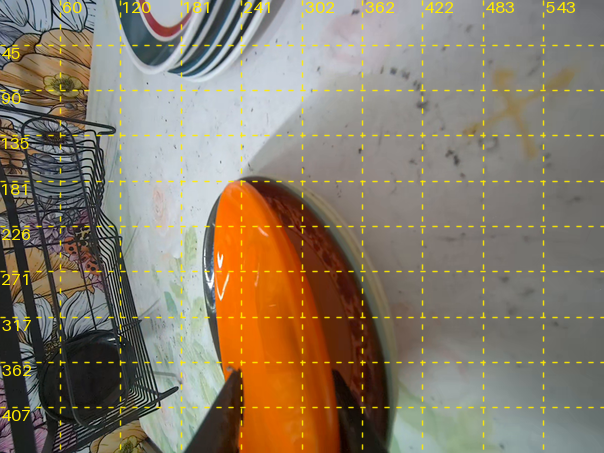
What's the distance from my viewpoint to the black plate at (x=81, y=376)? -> about 43.3 centimeters
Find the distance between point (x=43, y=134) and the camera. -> about 55.2 centimeters
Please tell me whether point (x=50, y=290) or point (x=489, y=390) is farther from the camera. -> point (x=50, y=290)
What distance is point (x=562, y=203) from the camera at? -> about 7.9 centimeters
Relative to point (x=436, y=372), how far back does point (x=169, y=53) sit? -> about 3.4 centimeters
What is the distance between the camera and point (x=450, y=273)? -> about 10.0 centimeters
